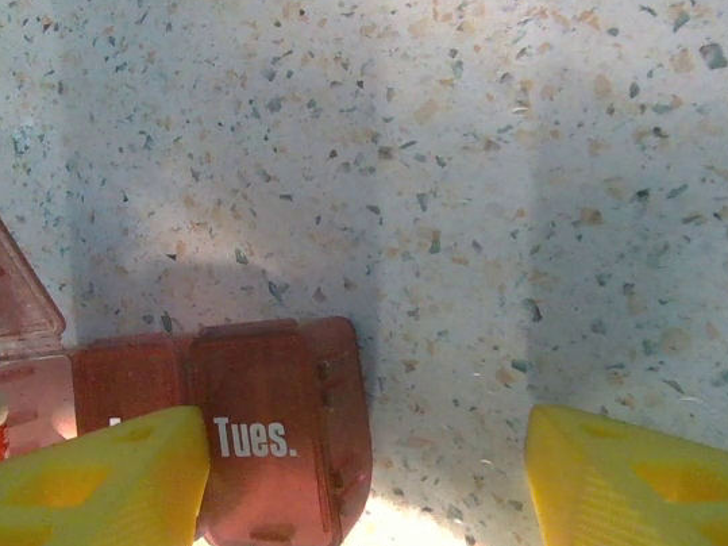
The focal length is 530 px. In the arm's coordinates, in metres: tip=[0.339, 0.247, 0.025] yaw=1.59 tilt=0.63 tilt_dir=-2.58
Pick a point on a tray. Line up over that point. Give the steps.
Tray: at (269, 427)
Where the gripper would land: (389, 413)
Offset right in the image ≈ -0.016 m
Offset up in the image ≈ 0.000 m
Image right, in the arm's axes = (cos(yaw), sin(yaw)) = (cos(1.59), sin(1.59)) = (-0.019, 1.000)
Image up, in the arm's axes = (-sin(yaw), cos(yaw)) = (-1.000, -0.019)
Move = offset right × image right + offset up × image up = -0.016 × (-0.019, 1.000) + 0.000 × (-1.000, -0.019) = (0.000, -0.016) m
Goal = tip + move = (0.339, 0.247) + (0.000, -0.016) = (0.339, 0.231) m
Distance to move = √(0.000² + (-0.016)²) = 0.016 m
Lined up before moving (within 0.02 m)? 0.016 < 0.02, so yes
